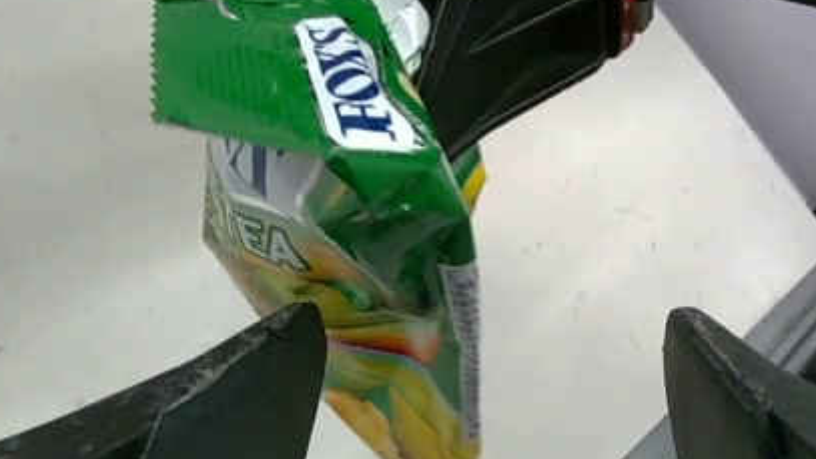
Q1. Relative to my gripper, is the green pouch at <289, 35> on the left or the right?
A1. Left

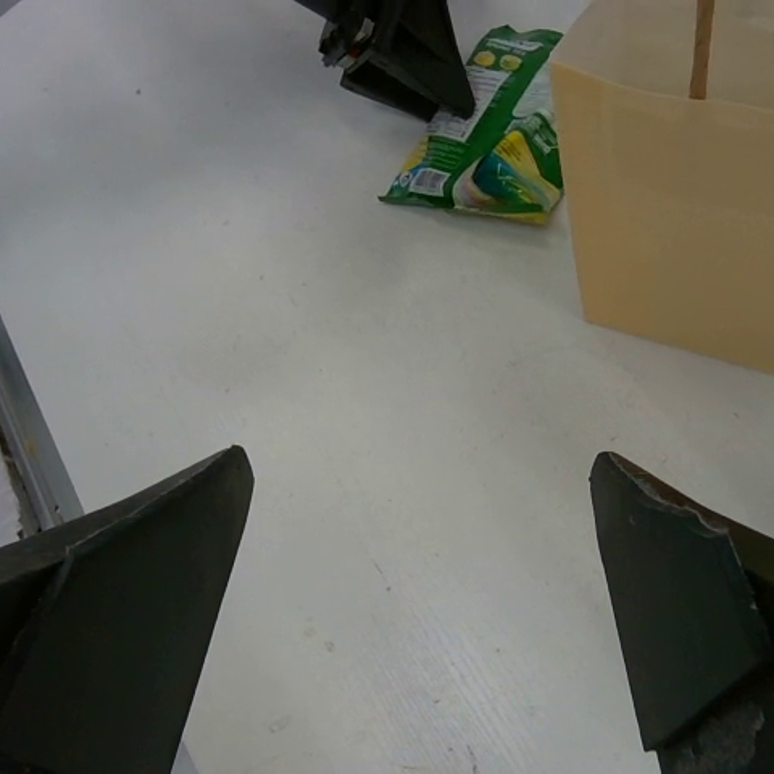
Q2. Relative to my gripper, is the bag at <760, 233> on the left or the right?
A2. Right

